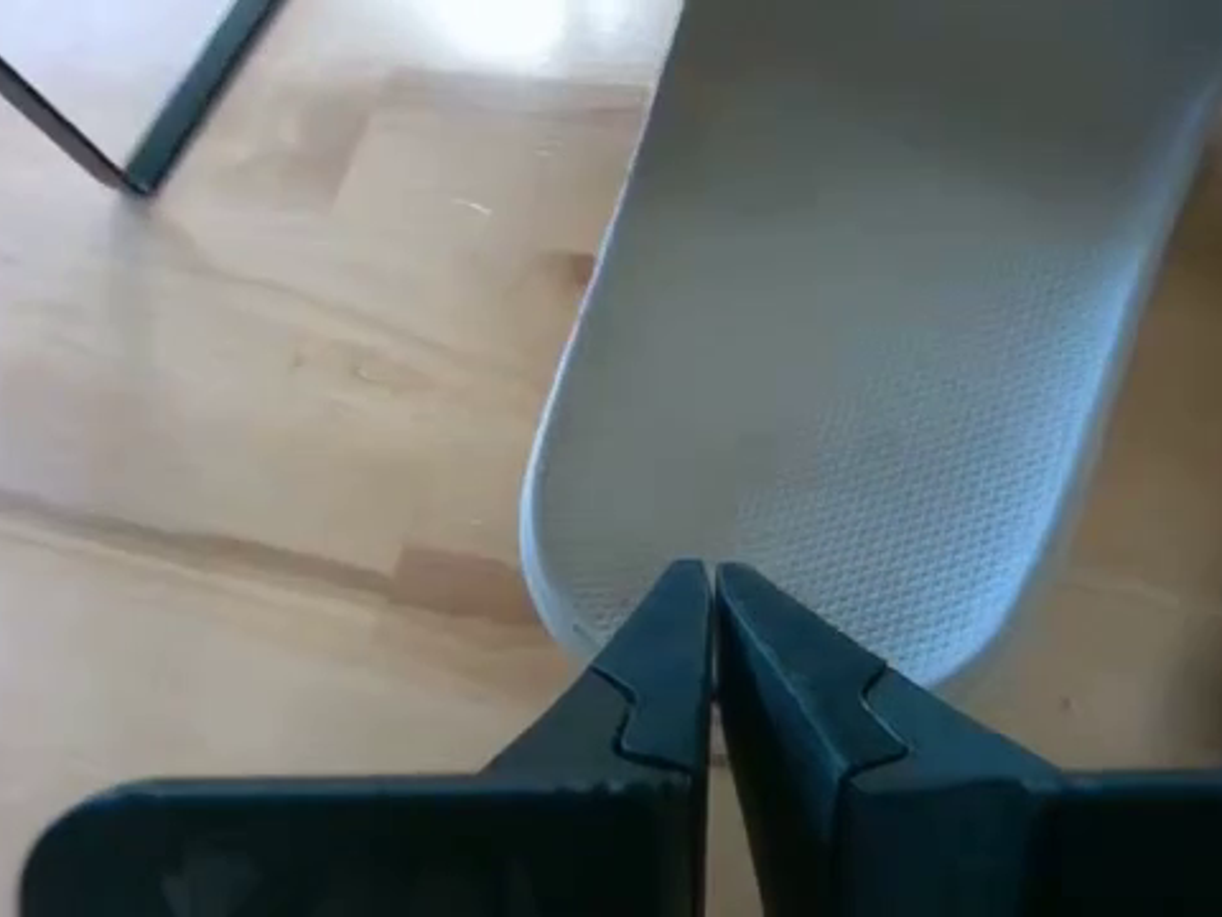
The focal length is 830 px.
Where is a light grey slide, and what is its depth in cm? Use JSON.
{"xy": [917, 156], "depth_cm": 14.6}
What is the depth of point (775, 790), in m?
0.078
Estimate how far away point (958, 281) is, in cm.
13.7
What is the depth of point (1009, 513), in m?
0.120
